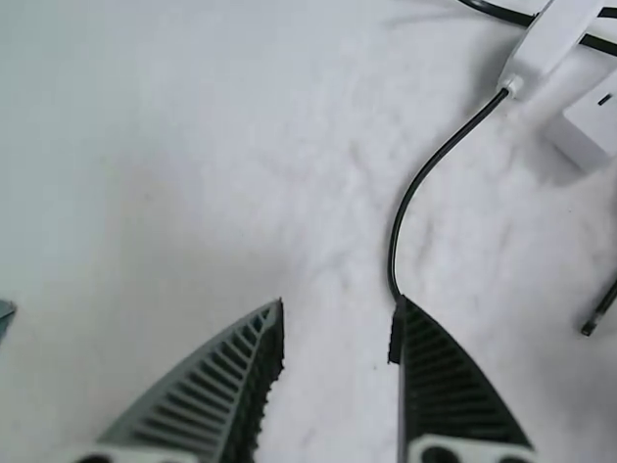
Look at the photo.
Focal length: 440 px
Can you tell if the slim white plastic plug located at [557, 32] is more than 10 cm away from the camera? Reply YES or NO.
YES
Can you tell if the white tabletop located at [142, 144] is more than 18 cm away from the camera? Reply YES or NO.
YES
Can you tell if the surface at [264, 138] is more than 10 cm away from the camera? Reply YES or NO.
YES
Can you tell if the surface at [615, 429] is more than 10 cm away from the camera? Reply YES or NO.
YES
